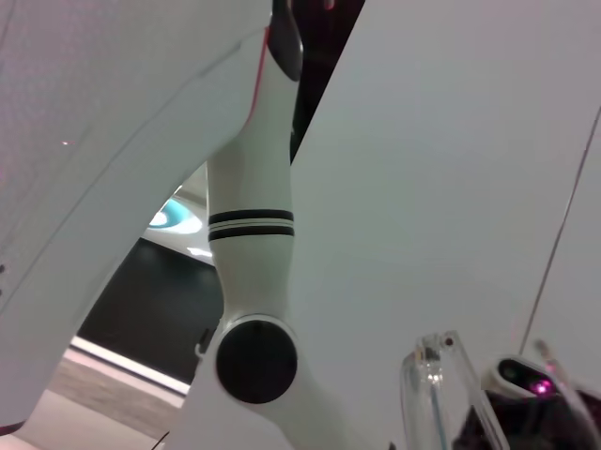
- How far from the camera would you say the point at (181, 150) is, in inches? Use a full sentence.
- The depth of the point at (181, 150) is 11 in.
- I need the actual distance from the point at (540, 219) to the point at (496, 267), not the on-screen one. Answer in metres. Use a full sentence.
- The distance from the point at (540, 219) to the point at (496, 267) is 0.08 m.
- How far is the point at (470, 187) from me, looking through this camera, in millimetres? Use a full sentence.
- Looking through the camera, the point at (470, 187) is about 711 mm away.
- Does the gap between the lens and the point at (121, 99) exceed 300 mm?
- No.
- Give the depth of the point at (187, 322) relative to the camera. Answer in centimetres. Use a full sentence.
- The distance from the camera to the point at (187, 322) is 307 cm.
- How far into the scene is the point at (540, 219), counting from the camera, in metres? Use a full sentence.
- The range from the camera to the point at (540, 219) is 0.70 m.
